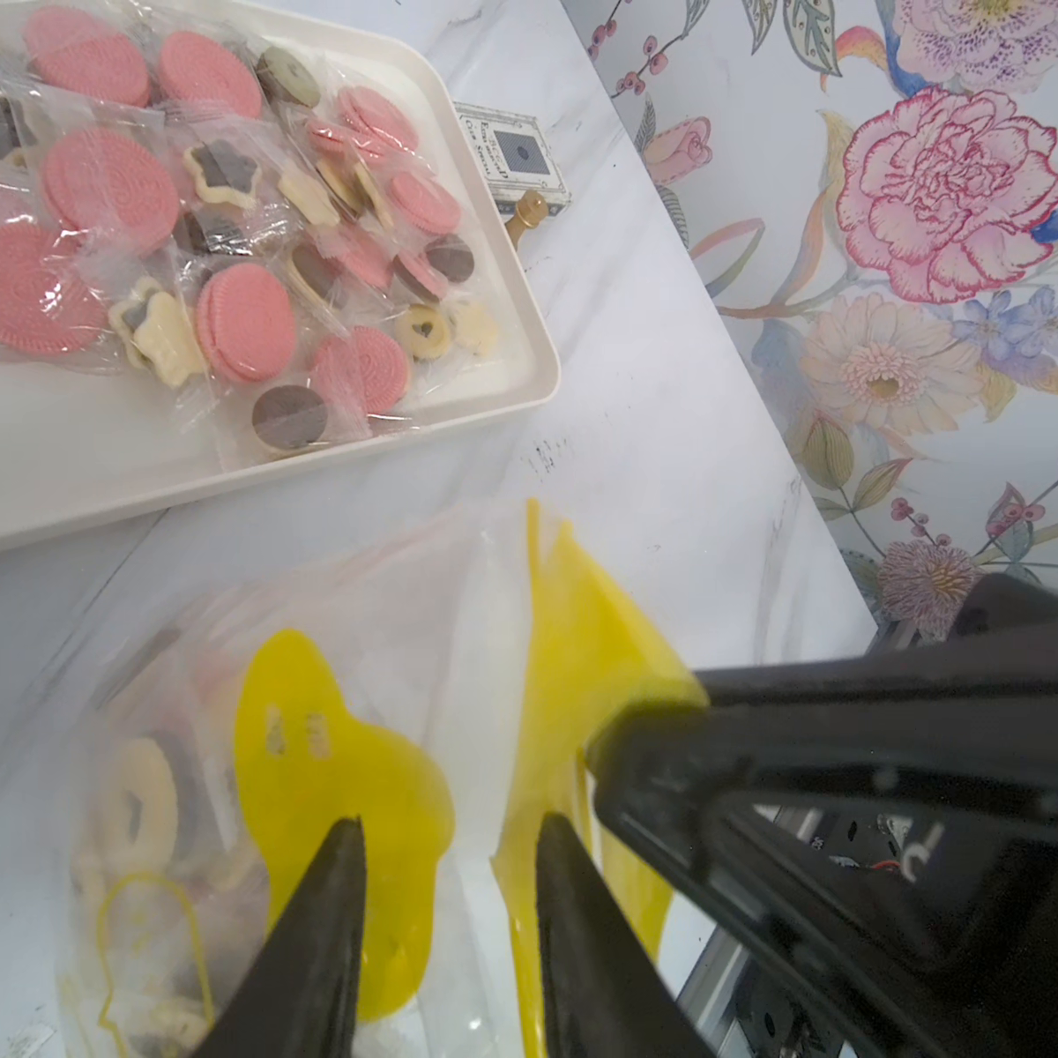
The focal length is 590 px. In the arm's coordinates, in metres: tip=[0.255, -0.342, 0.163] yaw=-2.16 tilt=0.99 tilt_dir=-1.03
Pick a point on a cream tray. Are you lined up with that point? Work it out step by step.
Cream tray: at (531, 368)
Spot straight below the gripper: (227, 812)
Offset right in the picture ≈ 0.141 m
Offset up in the picture ≈ 0.221 m
Picture right, in the arm's axes = (cos(yaw), sin(yaw)) = (cos(-2.16), sin(-2.16)) = (-0.556, -0.831)
Picture up, in the arm's axes = (-sin(yaw), cos(yaw)) = (0.831, -0.556)
Move = offset right · picture right + offset up · picture up = 0.141 · (-0.556, -0.831) + 0.221 · (0.831, -0.556) = (0.105, -0.240) m
New position = tip + move = (0.255, -0.342) + (0.105, -0.240) = (0.360, -0.582) m
Length of the move = √(0.105² + (-0.240)²) = 0.262 m
Lined up (within 0.02 m)? 0.262 ≥ 0.02, so no
